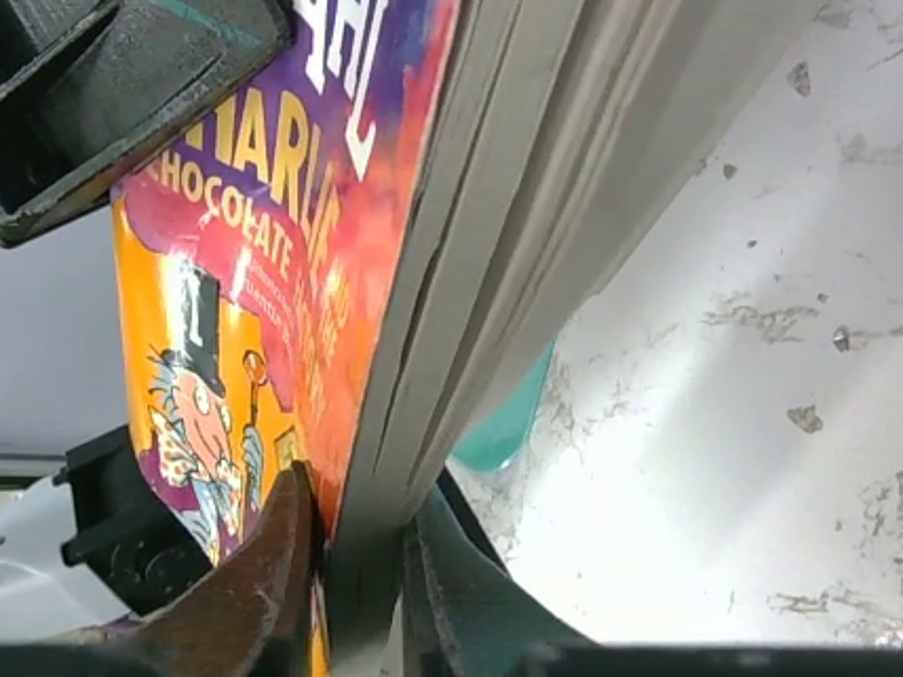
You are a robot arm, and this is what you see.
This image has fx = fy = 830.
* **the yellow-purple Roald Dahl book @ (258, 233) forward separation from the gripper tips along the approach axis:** 4.4 centimeters
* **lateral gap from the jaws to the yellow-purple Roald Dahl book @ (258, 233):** Left by 2.0 centimeters
